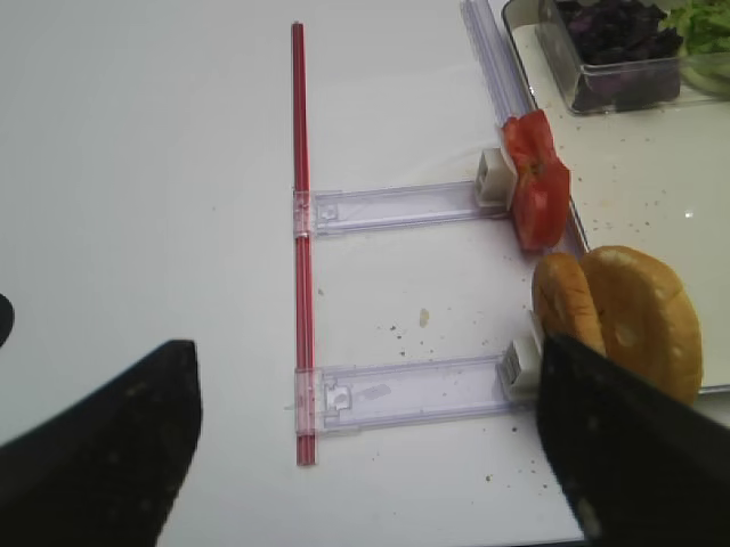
Prompt: Should the TCP slide left or right to align with the red strip at pixel (305, 318)? Answer in a sentence.
Response: The lateral correction needed for the red strip at pixel (305, 318) is to the left.

Prompt: Along the direction of approach, how far does the red strip at pixel (305, 318) lie ahead of the tips? Roughly is fine. Answer in a sentence.
Response: The gripper's remaining advance to be level with the red strip at pixel (305, 318) is 218 mm.

